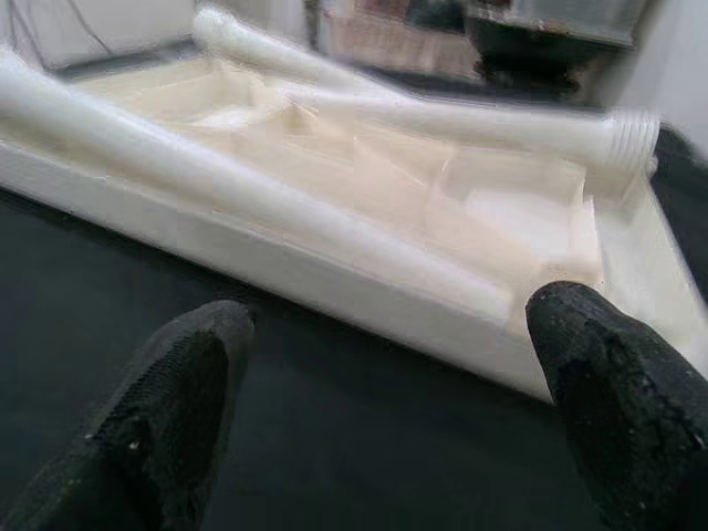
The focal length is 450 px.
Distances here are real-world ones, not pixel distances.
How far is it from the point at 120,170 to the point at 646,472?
0.734 feet

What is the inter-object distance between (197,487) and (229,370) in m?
0.020

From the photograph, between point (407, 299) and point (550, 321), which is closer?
point (550, 321)

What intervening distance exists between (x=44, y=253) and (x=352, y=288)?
0.500 ft

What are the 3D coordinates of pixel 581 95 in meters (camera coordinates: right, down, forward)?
(0.386, -0.287, 0.772)

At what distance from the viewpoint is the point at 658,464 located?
61 mm

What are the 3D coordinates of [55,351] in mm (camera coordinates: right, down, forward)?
(-119, 35, 178)

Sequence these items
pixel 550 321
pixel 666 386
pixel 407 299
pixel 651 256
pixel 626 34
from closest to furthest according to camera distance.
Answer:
pixel 666 386 < pixel 550 321 < pixel 407 299 < pixel 651 256 < pixel 626 34

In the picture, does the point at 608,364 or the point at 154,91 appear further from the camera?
the point at 154,91

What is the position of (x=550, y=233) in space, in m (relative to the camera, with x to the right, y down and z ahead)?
(0.114, -0.017, 0.266)

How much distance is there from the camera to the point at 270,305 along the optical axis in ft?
0.687

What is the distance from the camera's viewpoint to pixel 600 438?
0.072 metres

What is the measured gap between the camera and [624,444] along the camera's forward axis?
66mm

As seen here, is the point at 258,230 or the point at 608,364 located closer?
the point at 608,364

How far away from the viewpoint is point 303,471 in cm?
15.0

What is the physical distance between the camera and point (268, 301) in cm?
21.1

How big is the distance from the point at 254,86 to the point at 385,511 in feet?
1.155

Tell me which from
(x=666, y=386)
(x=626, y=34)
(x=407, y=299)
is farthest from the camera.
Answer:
(x=626, y=34)

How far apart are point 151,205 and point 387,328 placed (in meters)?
0.120

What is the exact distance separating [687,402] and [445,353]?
0.424ft

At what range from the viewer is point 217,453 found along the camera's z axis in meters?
0.076

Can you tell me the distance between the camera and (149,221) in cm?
21.0

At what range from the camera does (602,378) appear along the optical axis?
0.234 feet
